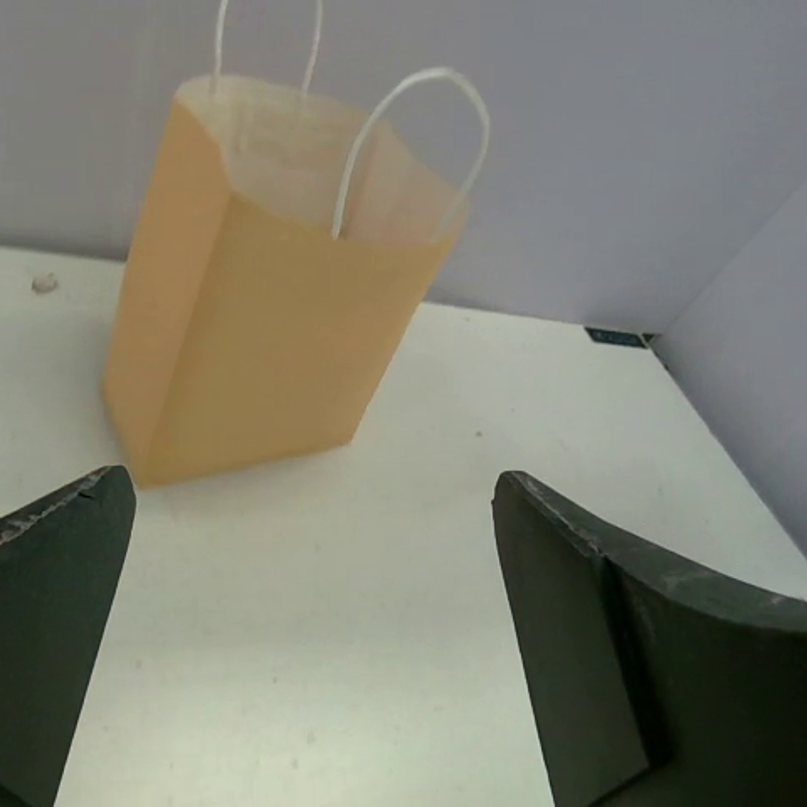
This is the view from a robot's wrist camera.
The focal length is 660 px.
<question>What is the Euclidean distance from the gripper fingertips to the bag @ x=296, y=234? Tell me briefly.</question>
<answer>I estimate 260 millimetres.</answer>
